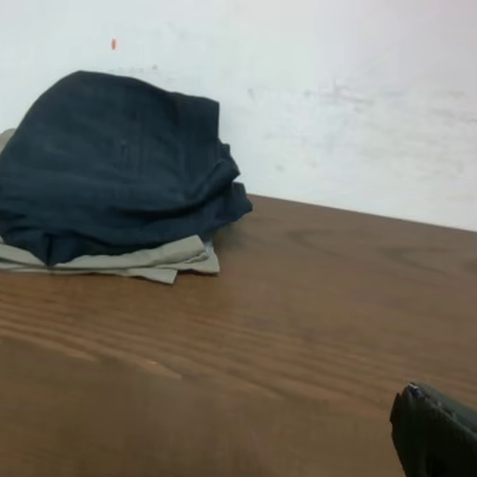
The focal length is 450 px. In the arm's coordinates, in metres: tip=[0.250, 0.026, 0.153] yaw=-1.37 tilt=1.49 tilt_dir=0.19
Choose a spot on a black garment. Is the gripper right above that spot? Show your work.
Black garment: pixel (117, 171)
Going straight down, the gripper lands: below the picture
Error right in the picture ≈ -0.054 m
Error up in the picture ≈ 0.353 m
Picture right, in the arm's axes = (cos(yaw), sin(yaw)) = (cos(-1.37), sin(-1.37)) = (0.199, -0.980)
Picture up, in the arm's axes = (-sin(yaw), cos(yaw)) = (0.980, 0.199)
Move = error right × picture right + error up × picture up = -0.054 × (0.199, -0.980) + 0.353 × (0.980, 0.199) = (0.335, 0.123) m
Target = tip + move = (0.250, 0.026) + (0.335, 0.123) = (0.585, 0.149) m
Distance to move = √(0.335² + 0.123²) = 0.357 m
Lined up (within 0.02 m)? 0.357 ≥ 0.02, so no
